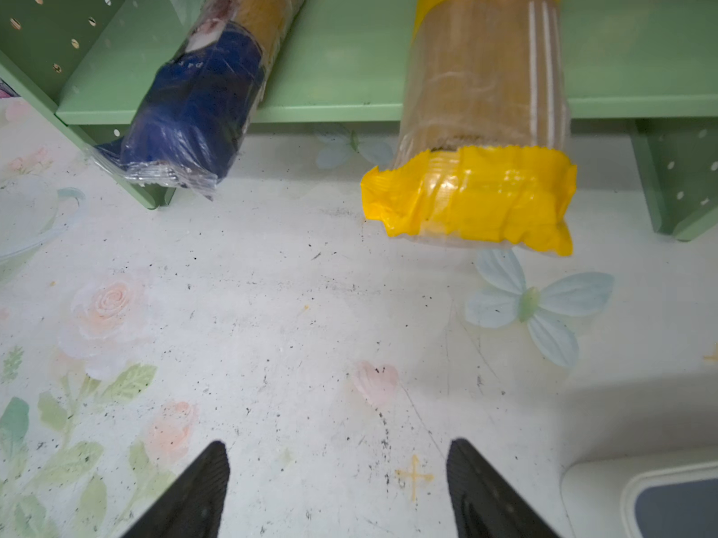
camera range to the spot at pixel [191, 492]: 66 mm
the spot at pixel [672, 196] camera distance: 271 mm
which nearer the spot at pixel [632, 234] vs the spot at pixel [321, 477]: the spot at pixel [321, 477]
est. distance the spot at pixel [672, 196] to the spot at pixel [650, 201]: 12 mm
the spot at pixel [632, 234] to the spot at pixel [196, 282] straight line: 395 mm
